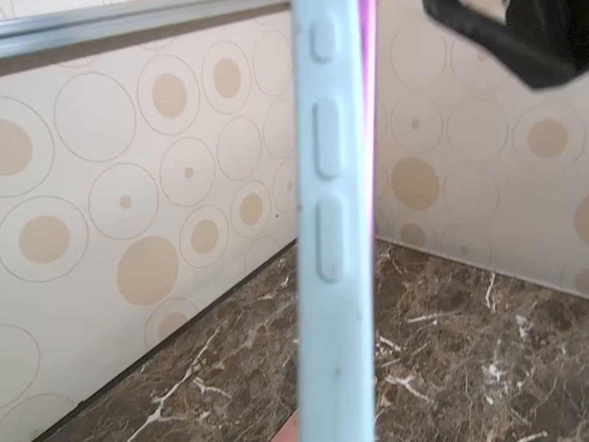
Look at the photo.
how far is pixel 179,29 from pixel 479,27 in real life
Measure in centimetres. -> About 55.8 centimetres
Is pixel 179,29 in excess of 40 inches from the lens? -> No
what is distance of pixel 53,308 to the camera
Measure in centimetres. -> About 58.4 centimetres
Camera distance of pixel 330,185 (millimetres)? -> About 60 millimetres
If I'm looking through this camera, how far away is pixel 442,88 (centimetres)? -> About 71.9 centimetres
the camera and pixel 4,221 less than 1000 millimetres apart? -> Yes
